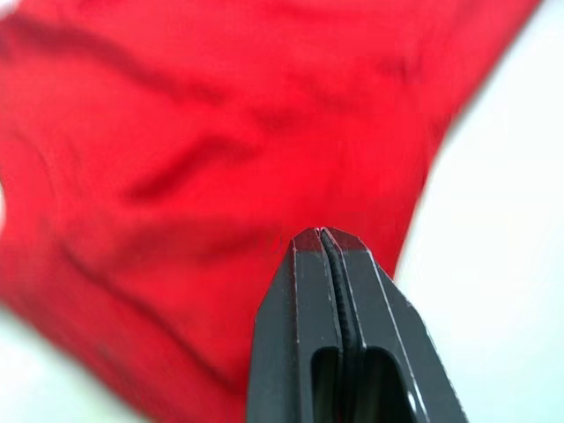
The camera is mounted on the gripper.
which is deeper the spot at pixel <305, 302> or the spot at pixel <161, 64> the spot at pixel <161, 64>
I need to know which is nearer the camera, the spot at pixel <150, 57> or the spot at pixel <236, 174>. the spot at pixel <236, 174>
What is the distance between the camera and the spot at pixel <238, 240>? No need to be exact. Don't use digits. four inches
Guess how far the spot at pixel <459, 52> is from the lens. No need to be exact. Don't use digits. six inches
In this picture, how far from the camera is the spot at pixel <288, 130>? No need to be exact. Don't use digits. five inches
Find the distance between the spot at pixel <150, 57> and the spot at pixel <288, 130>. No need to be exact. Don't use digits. three inches
